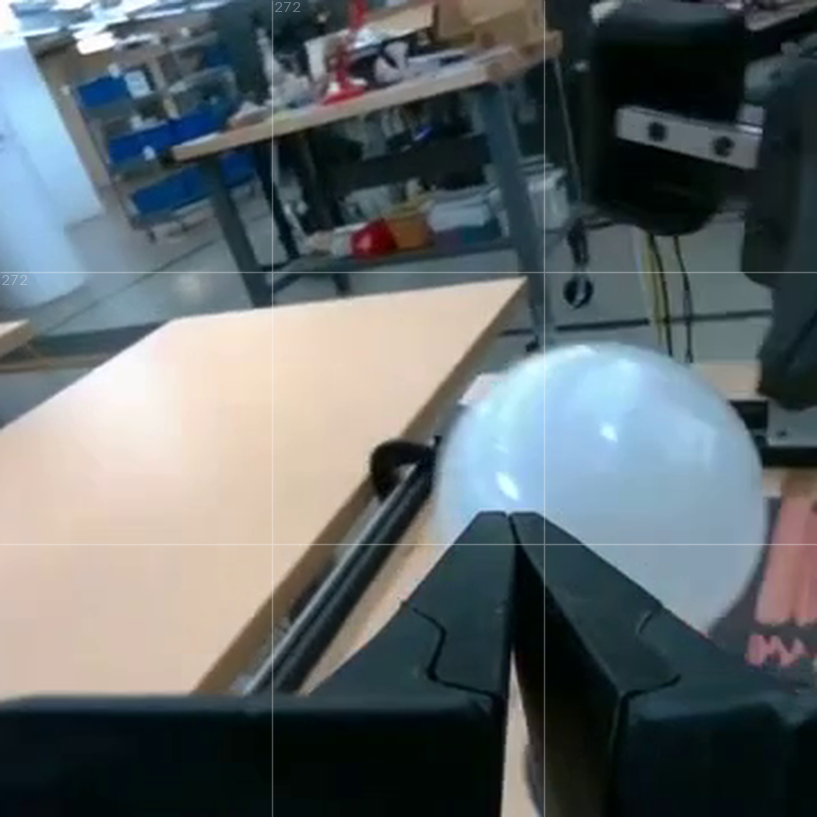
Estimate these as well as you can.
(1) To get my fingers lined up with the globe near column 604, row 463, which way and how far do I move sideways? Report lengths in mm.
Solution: 18mm right.
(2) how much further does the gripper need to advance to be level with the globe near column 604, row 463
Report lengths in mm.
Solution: About 21mm.
